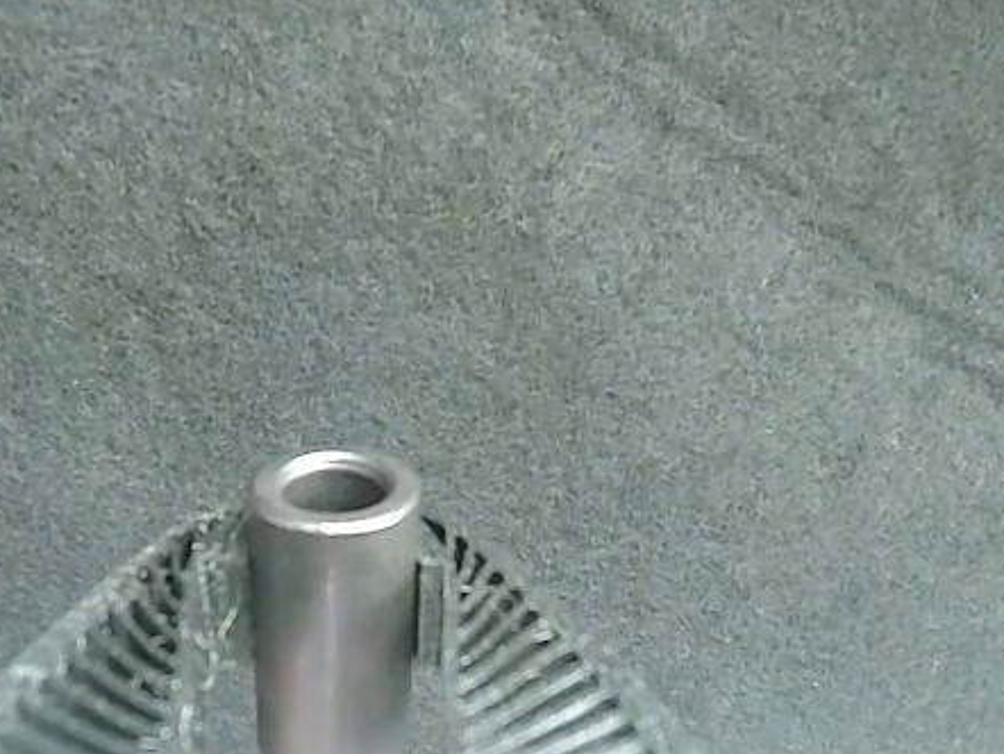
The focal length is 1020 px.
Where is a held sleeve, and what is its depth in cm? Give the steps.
Position in the image: (335, 630)
Edge pixels: (251, 624), (415, 618)
Apparent span = √((415 - 251)² + (624 - 618)²) = 164 px
Actual span ≈ 2.0 cm
Distance = focal length · actual span / apparent span = 1020 · 2.0 / 164 = 12.4 cm
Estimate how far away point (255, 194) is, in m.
0.166
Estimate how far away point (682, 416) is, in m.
0.181
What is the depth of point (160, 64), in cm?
16.3
